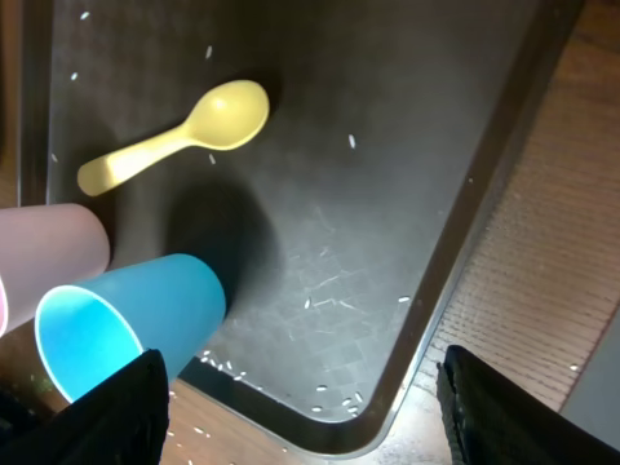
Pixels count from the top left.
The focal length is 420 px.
Need to know the nearer one: the surface at <8, 390> or the surface at <280, 277>.
1) the surface at <280, 277>
2) the surface at <8, 390>
Answer: 1) the surface at <280, 277>
Under 30 centimetres from the camera, the surface at <565, 107>?
1) No
2) Yes
Answer: 2) Yes
distance the surface at <565, 107> and the surface at <185, 283>
1) 20.5 centimetres
2) 13.7 centimetres
3) 46.0 centimetres
4) 30.7 centimetres
Answer: 1) 20.5 centimetres
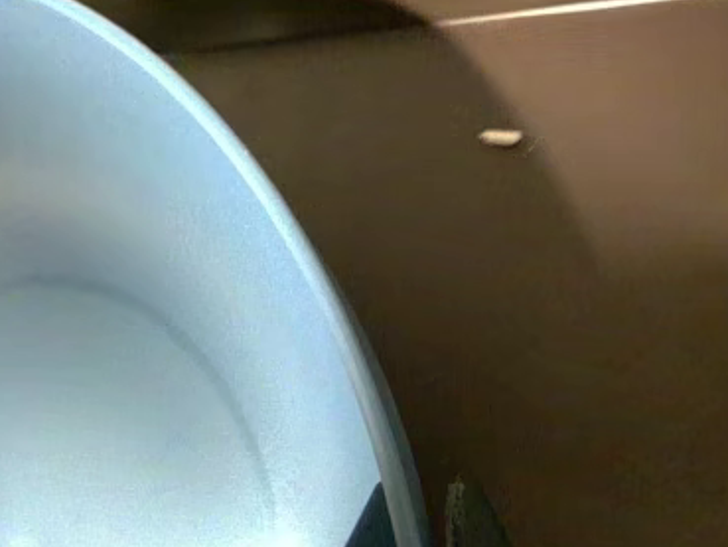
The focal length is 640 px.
Under 30 centimetres from the camera, the surface at <64, 174>?
1) No
2) Yes
Answer: 2) Yes
distance the surface at <123, 160> and the surface at <64, 174>
Answer: 1.7 centimetres.
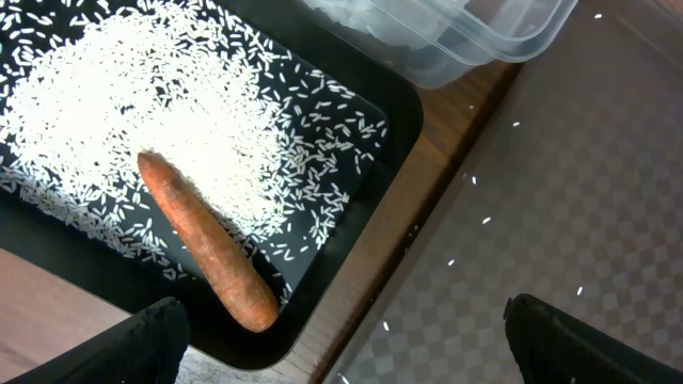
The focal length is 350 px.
Under 30 centimetres from the camera, the surface at <362, 245>?
1) Yes
2) No
Answer: 1) Yes
distance the surface at <315, 35> and the surface at <101, 27>
1) 13.3 centimetres
2) 25.1 centimetres
Answer: 1) 13.3 centimetres
